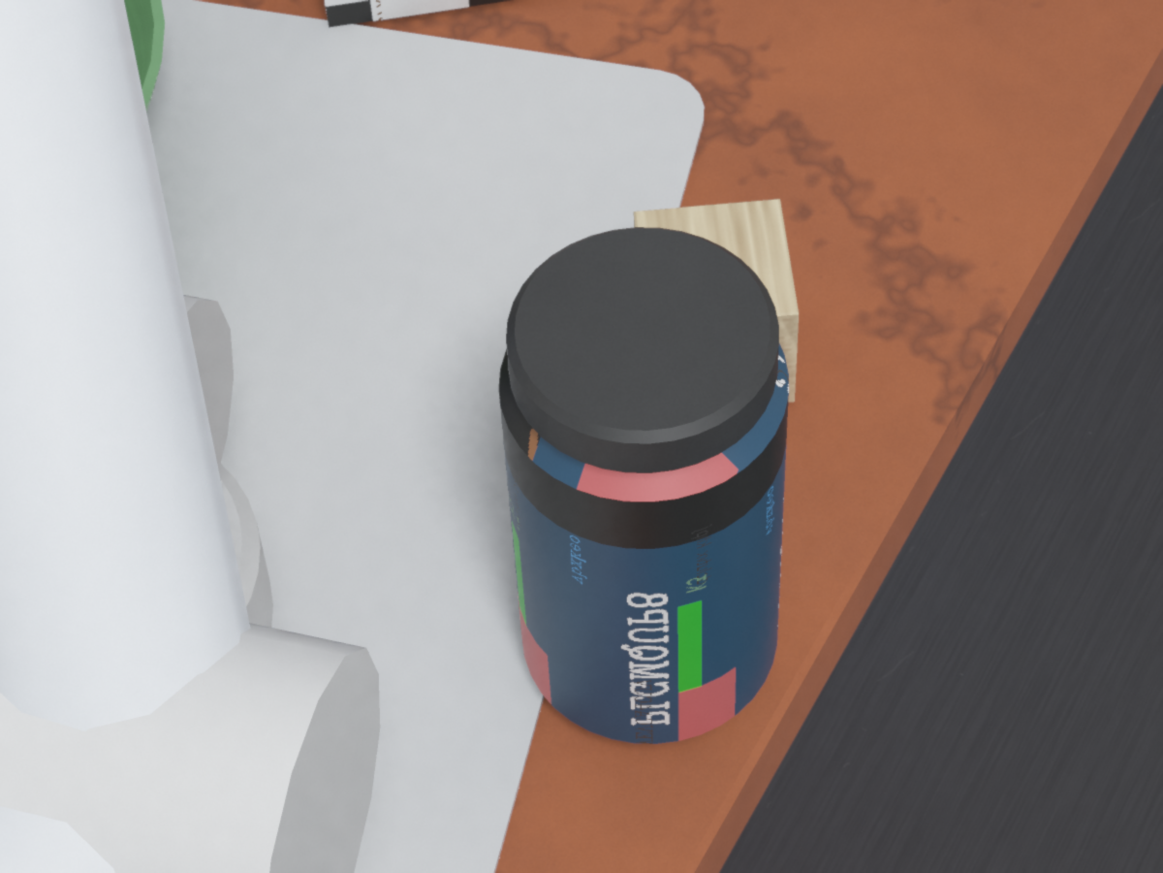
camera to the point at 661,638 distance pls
about 65.9 cm
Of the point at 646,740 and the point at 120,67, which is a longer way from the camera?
the point at 646,740
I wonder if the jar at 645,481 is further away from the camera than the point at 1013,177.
no
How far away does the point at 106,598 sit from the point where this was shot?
about 47.8 cm
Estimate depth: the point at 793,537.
about 74.3 cm
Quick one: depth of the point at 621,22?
about 85.3 cm
